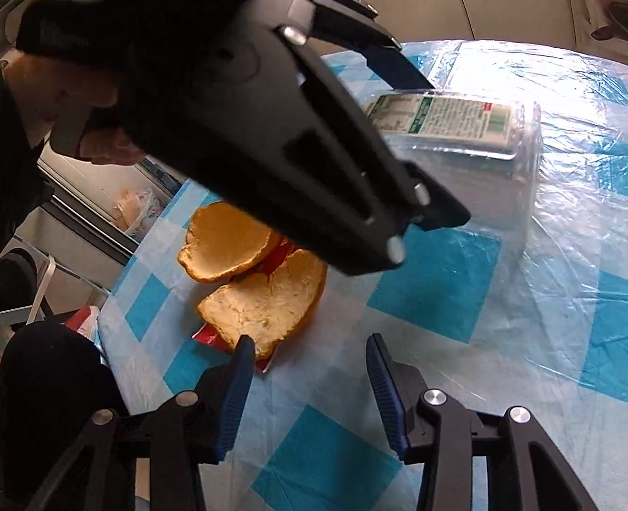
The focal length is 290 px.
(1) Give me the direct distance from the point at [542, 195] to the point at [329, 395]. Answer in inches.
Solution: 6.1 inches
(2) Any idea how far the point at [497, 315] is from the point at [290, 382]? Answer in inches.
Solution: 4.1 inches
(3) what depth is the point at [290, 382] at
Answer in inches.
Solution: 5.5 inches
